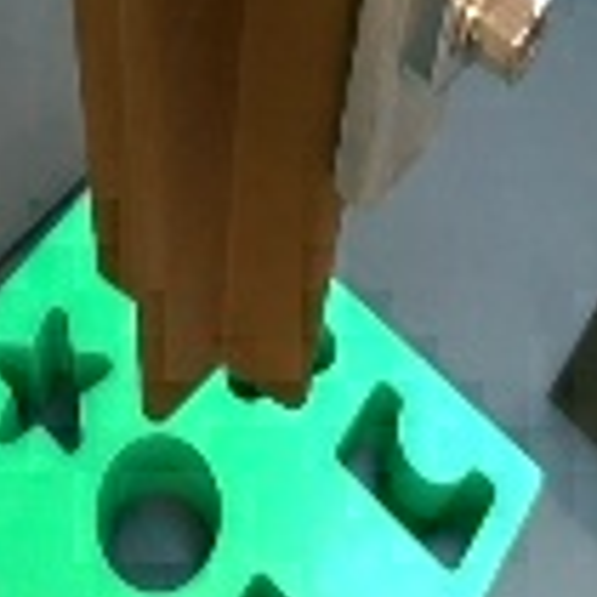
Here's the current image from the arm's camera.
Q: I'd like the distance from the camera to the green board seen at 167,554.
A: The depth is 41.3cm.
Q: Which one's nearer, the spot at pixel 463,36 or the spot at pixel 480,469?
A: The spot at pixel 463,36 is the nearer one.
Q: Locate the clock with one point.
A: I can't answer that: there isn't a clock in the photo.
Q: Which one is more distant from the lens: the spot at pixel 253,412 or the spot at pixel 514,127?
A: It would be the spot at pixel 514,127.
